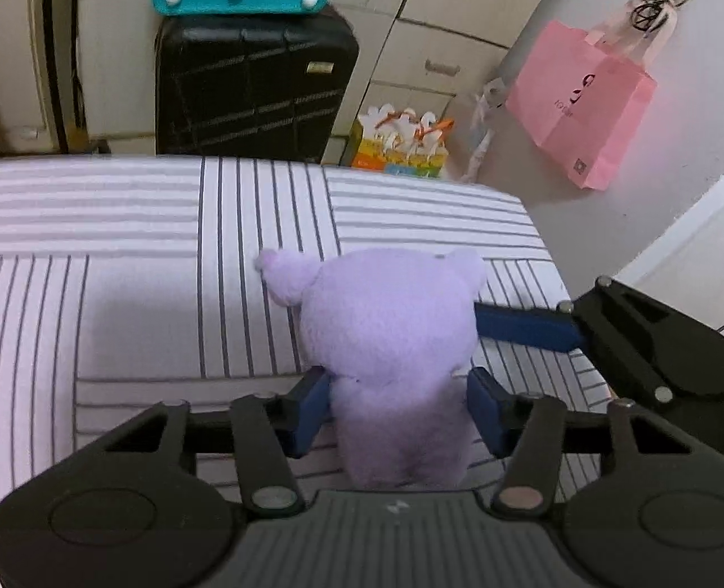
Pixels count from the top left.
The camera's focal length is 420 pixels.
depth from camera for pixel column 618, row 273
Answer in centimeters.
Approximately 71.1 centimeters.
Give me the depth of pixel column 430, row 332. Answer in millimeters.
Approximately 148 millimeters.
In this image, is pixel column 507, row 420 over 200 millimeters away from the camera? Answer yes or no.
No.
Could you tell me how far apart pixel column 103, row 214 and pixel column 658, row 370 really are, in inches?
Approximately 10.1 inches.
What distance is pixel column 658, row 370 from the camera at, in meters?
Approximately 0.129 meters.
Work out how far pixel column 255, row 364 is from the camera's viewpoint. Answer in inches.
Approximately 6.7 inches.
